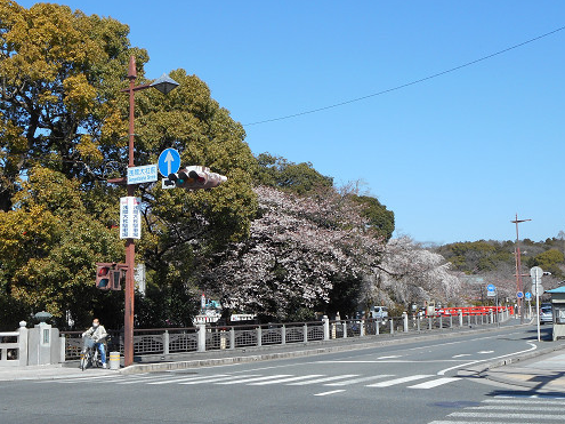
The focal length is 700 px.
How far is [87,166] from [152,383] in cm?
1316

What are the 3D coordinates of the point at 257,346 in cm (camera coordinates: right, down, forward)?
(-122, 652, 3419)

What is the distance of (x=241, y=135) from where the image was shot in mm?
35367

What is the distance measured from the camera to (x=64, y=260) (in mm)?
24753

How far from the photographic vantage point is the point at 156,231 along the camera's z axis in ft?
100

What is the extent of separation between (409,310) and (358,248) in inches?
756

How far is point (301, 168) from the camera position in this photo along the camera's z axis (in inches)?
2171

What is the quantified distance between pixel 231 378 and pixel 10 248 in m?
10.8

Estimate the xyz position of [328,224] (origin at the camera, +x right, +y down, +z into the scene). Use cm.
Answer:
(278, 76, 4307)

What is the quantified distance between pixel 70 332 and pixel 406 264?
3167 centimetres

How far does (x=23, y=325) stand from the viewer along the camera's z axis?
23.5m

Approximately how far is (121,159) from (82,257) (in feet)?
20.0

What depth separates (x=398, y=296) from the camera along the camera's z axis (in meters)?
53.7

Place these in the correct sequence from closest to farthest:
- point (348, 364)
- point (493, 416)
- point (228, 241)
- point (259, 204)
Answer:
point (493, 416) < point (348, 364) < point (228, 241) < point (259, 204)

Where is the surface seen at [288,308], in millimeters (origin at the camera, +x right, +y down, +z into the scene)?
(324, 5562, 41000)

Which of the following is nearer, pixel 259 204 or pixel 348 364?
pixel 348 364

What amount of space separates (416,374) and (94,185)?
16582 mm

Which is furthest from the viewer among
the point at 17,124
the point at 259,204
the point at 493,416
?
the point at 259,204

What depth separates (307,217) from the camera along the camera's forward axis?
42408mm

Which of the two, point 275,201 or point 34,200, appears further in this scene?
point 275,201

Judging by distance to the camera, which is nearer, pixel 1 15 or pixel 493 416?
pixel 493 416

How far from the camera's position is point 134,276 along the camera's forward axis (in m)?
22.3

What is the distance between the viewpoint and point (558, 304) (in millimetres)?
34896
